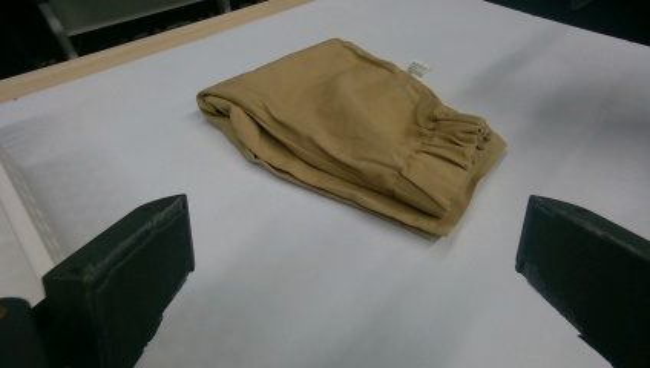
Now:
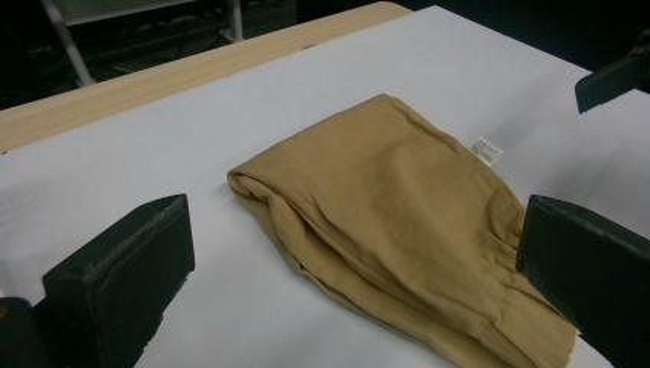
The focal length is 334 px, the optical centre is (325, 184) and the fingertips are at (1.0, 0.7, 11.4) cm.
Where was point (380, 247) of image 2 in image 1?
[317, 134]
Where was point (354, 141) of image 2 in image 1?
[307, 72]
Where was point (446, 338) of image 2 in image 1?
[370, 195]
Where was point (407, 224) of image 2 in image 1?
[340, 118]
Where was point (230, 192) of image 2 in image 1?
[201, 114]
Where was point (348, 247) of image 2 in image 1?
[292, 137]
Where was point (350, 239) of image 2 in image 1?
[291, 130]
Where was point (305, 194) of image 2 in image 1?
[257, 102]
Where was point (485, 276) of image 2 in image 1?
[400, 146]
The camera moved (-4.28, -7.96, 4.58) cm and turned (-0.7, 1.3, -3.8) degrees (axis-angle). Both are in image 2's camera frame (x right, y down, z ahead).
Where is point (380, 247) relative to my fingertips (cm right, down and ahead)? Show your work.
In image 1: (317, 134)
Lens distortion: small
Corrected for the turn = (317, 134) rotated by (0.7, -1.3, 3.8) degrees = (313, 129)
Disparity in y = 129 - 247 = -118 px
Pixels from centre = 129 - 184 = -55 px
Depth = (focal length * move down - pixels from centre * move ahead) / disparity = (334 * (-7.96) - (-55) * 4.58) / (-118) = (-2658.64 - (-251.9)) / (-118) = -2406.74 / (-118) = 20.4 cm
Right of the camera = (x - centre x) * depth / focal length = (380 - 325) * 20.4 / 334 = 3.4 cm
Down from the camera = (y - centre y) * depth / focal length = (247 - 184) * 20.4 / 334 = 3.8 cm
Offset = (right, down, depth) - fingertips = (3.4, 3.8, 20.4) - (1.0, 0.7, 11.4) = (2.4, 3.1, 9.0) cm
Between the fingers? no
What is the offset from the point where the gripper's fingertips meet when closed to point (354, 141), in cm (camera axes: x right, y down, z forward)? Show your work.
In image 1: (307, 72)
Lens distortion: small
Corrected for the turn = (307, 72) rotated by (0.7, -1.3, 3.8) degrees = (307, 66)
Disparity in y = 66 - 141 = -75 px
Pixels from centre = 66 - 184 = -118 px
Depth = (focal length * move down - pixels from centre * move ahead) / disparity = (334 * (-7.96) - (-118) * 4.58) / (-75) = (-2658.64 - (-540.44)) / (-75) = -2118.2 / (-75) = 28.2 cm
Right of the camera = (x - centre x) * depth / focal length = (354 - 325) * 28.2 / 334 = 2.4 cm
Down from the camera = (y - centre y) * depth / focal length = (141 - 184) * 28.2 / 334 = -3.6 cm
Offset = (right, down, depth) - fingertips = (2.4, -3.6, 28.2) - (1.0, 0.7, 11.4) = (1.4, -4.3, 16.8) cm
Between the fingers? no
